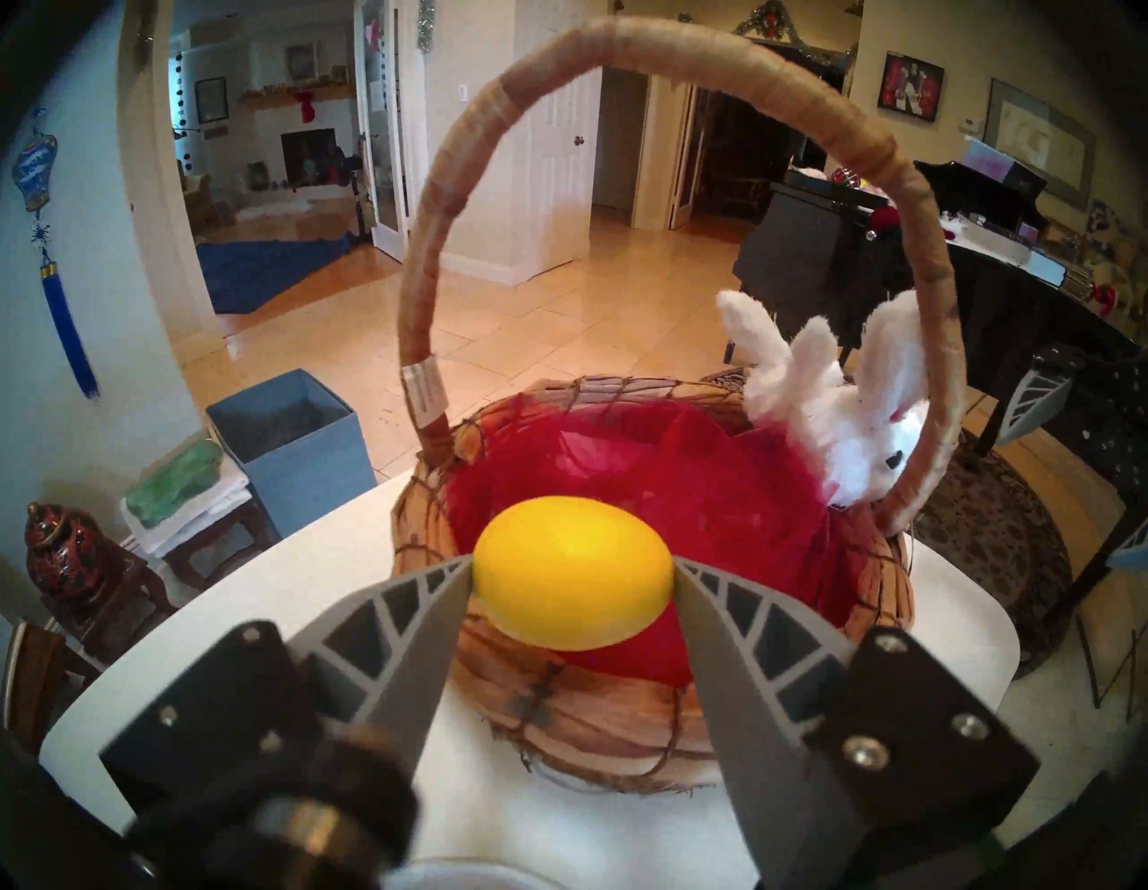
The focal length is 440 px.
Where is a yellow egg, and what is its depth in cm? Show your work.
Position in the image: (571, 573)
Endpoints: (567, 650), (577, 498)
Apparent size = √((577 − 567)² + (650 − 498)²) = 152 px
Actual size ≈ 3.9 cm
Distance = focal length × actual size / apparent size = 440 × 3.9 / 152 = 11.3 cm
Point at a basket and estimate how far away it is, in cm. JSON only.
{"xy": [619, 734], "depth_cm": 12.0}
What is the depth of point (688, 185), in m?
4.366
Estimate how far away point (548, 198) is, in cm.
299.6
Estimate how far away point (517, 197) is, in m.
2.729
